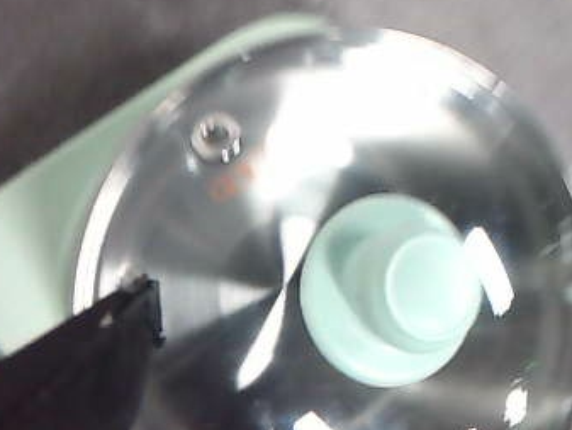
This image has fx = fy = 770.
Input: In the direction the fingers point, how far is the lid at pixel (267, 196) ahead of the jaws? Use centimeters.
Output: About 8.5cm.
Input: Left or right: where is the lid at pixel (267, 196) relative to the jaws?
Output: My answer: left.
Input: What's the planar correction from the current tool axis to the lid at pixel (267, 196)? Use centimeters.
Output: It's 3.6cm left and 2.5cm down.
